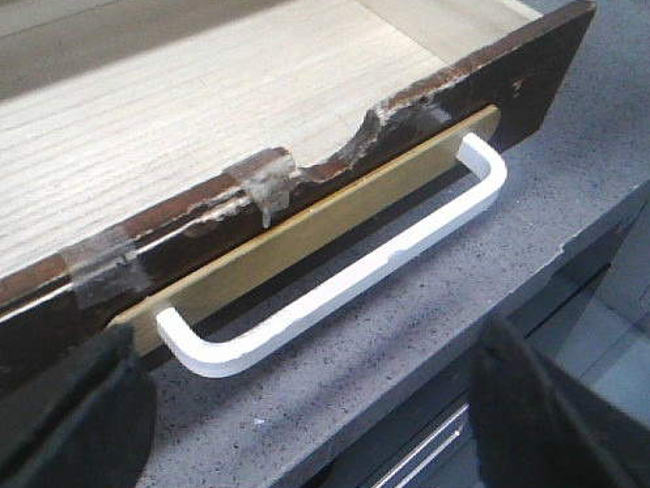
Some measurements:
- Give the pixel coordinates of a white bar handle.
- <340, 287>
